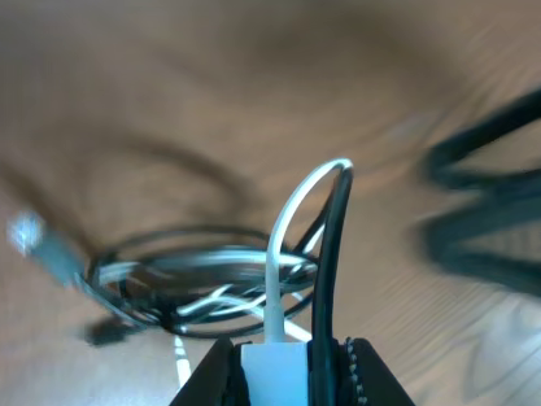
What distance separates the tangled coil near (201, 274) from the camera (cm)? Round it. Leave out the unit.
30
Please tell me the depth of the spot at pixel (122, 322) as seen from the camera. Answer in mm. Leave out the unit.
276
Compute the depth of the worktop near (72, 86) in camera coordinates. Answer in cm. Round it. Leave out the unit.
29
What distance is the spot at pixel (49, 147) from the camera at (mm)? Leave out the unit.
278
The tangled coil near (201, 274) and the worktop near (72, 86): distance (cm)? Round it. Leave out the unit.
15
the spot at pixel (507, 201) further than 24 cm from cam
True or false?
false
